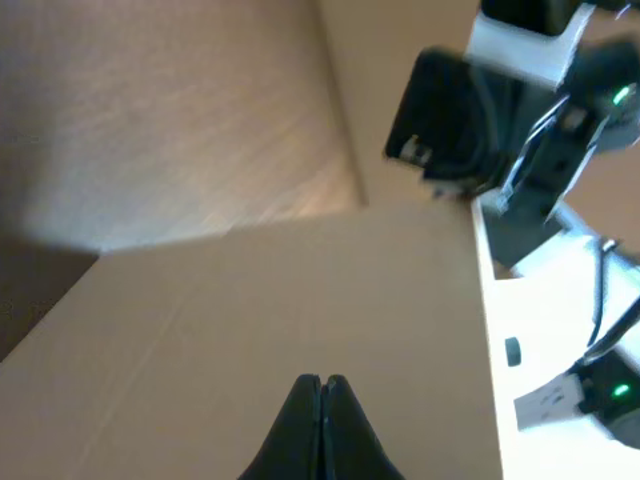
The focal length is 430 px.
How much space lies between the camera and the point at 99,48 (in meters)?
0.31

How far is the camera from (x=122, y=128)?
12.47 inches

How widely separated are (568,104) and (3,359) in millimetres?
323

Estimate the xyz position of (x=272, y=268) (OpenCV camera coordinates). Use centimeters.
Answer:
(-2.2, 1.4, 20.5)

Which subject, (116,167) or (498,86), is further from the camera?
(116,167)

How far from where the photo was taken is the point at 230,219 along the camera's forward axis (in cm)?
43.7

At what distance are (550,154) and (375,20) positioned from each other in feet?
2.38

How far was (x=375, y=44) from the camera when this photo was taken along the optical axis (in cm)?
86.9

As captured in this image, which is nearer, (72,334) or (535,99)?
(535,99)

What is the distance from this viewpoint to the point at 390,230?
19.9 cm

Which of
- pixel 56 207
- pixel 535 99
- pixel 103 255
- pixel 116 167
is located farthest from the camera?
pixel 116 167

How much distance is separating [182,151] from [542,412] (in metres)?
0.43

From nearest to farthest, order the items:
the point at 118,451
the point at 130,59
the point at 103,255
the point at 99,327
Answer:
1. the point at 118,451
2. the point at 99,327
3. the point at 103,255
4. the point at 130,59

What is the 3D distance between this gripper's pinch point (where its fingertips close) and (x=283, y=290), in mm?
94

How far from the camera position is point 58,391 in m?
0.18

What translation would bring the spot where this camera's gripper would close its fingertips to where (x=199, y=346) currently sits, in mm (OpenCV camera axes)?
(-50, 9, 80)

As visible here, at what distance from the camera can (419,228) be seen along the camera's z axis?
193 millimetres

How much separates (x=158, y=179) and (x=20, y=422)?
209 mm

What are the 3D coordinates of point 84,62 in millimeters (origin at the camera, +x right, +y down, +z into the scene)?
(-158, -120, 293)

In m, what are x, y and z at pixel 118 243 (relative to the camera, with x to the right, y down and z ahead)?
(-0.139, 0.002, 0.300)

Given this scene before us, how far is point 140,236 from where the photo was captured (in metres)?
0.32

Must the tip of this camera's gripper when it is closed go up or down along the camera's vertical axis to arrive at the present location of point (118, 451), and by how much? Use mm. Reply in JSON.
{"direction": "down", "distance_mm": 36}

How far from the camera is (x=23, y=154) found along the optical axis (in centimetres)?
24.5

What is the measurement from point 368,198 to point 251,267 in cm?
81.1

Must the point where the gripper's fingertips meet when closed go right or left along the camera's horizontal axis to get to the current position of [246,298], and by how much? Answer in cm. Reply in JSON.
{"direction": "left", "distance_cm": 3.3}

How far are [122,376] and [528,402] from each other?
420 millimetres

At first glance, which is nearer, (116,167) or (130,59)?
(116,167)
